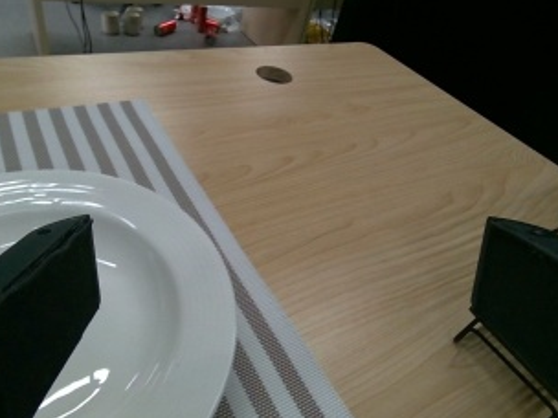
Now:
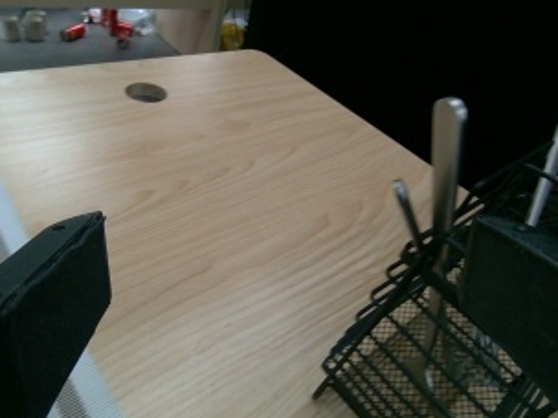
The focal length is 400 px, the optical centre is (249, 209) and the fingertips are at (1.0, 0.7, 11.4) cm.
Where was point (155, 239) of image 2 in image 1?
[299, 196]
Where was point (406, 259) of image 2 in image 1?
out of view
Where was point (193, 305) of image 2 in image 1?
[340, 252]
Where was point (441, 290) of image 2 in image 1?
out of view
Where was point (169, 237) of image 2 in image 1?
[312, 196]
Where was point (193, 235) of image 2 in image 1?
[332, 197]
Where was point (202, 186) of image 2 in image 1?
[335, 157]
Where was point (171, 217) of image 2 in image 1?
[311, 180]
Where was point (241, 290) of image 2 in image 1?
[380, 246]
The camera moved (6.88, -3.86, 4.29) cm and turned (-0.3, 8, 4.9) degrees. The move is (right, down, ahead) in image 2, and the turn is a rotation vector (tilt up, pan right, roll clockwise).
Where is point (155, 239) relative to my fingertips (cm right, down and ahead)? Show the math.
Same point in image 1: (299, 196)
Lens distortion: small
Without the rotation = (299, 196) rotated by (0.3, -8, -4.9) degrees = (242, 192)
Parallax in x = 242 − 155 = 87 px
Pixels from centre = 242 − 249 = -7 px
Depth = (focal length × move right − pixels from centre × move ahead) / parallax = (400 × 6.88 − (-7) × 4.29) / 87 = (2752 − (-30.03)) / 87 = 2782.03 / 87 = 32.0 cm
Right of the camera = (x − centre x) × depth / focal length = (155 − 249) × 32.0 / 400 = -7.5 cm
Down from the camera = (y − centre y) × depth / focal length = (239 − 209) × 32.0 / 400 = 2.4 cm
Offset = (right, down, depth) − fingertips = (-7.5, 2.4, 32.0) − (1.0, 0.7, 11.4) = (-8.5, 1.7, 20.6) cm
Between the fingers? no
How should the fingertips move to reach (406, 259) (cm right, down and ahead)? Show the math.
Same point in image 1: out of view, so can't triangulate
Estimated depth ≈ 16.8 cm
Right of the camera = (x − centre x) × depth / focal length = (406 − 249) × 16.8 / 400 = 6.6 cm
Down from the camera = (y − centre y) × depth / focal length = (259 − 209) × 16.8 / 400 = 2.1 cm
Offset = (right, down, depth) − fingertips = (6.6, 2.1, 16.8) − (1.0, 0.7, 11.4) = (5.6, 1.4, 5.4) cm
Between the fingers? no
